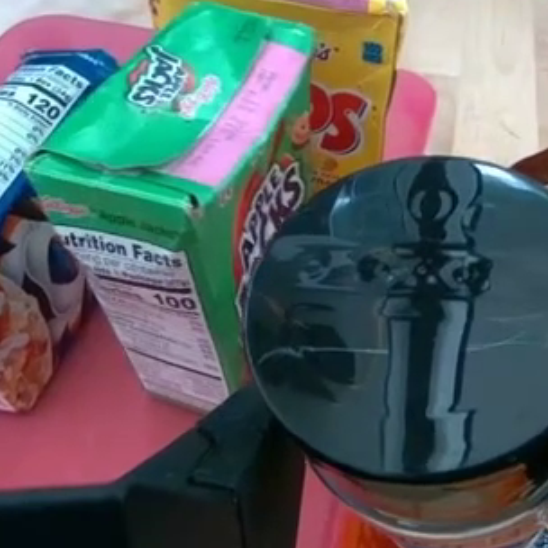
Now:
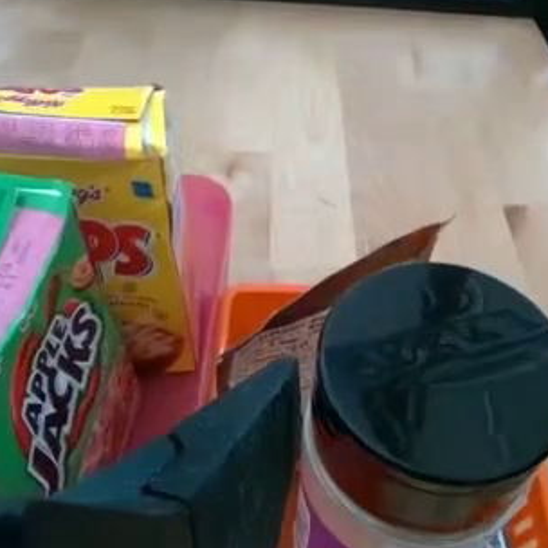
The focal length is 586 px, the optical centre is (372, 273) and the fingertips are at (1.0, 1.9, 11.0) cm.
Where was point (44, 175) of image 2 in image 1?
[288, 18]
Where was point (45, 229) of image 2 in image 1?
[289, 64]
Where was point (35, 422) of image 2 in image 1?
[246, 259]
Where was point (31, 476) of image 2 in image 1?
[236, 311]
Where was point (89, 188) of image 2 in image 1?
[320, 46]
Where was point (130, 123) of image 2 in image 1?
out of view
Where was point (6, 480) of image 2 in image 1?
[221, 303]
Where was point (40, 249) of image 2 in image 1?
[283, 81]
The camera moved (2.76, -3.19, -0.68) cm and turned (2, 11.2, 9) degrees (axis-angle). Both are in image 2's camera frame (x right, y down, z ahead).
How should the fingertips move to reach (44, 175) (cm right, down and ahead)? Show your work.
In image 1: (288, 18)
Lens distortion: small
With the camera's turn undone = (288, 18) rotated by (-2, -11.2, -9) degrees = (129, 55)
Shift in y = 55 − 175 = -120 px
Pixels from centre = 55 − 273 = -218 px
Depth = (focal length × move down − pixels from centre × move ahead) ÷ shift = (586 × (-3.19) − (-218) × (-0.68)) ÷ (-120) = (-1869.34 − 148.24) ÷ (-120) = -2017.58 ÷ (-120) = 16.8 cm
Right of the camera = (x − centre x) × depth ÷ focal length = (44 − 372) × 16.8 ÷ 586 = -9.4 cm
Down from the camera = (y − centre y) × depth ÷ focal length = (175 − 273) × 16.8 ÷ 586 = -2.8 cm
From the fingertips = (right, down, depth) − fingertips = (-9.4, -2.8, 16.8) − (1.0, 1.9, 11.0) = (-10.4, -4.7, 5.8) cm
Is that point where the fingertips would close? no
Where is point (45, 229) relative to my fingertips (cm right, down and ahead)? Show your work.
In image 1: (289, 64)
Lens distortion: small
With the camera's turn undone = (289, 64) rotated by (-2, -11.2, -9) degrees = (137, 102)
Shift in y = 102 − 229 = -127 px
Pixels from centre = 102 − 273 = -171 px
Depth = (focal length × move down − pixels from centre × move ahead) ÷ shift = (586 × (-3.19) − (-171) × (-0.68)) ÷ (-127) = (-1869.34 − 116.28) ÷ (-127) = -1985.62 ÷ (-127) = 15.6 cm
Right of the camera = (x − centre x) × depth ÷ focal length = (45 − 372) × 15.6 ÷ 586 = -8.7 cm
Down from the camera = (y − centre y) × depth ÷ focal length = (229 − 273) × 15.6 ÷ 586 = -1.2 cm
From the fingertips = (right, down, depth) − fingertips = (-8.7, -1.2, 15.6) − (1.0, 1.9, 11.0) = (-9.7, -3.1, 4.6) cm
Is that point where the fingertips would close? no
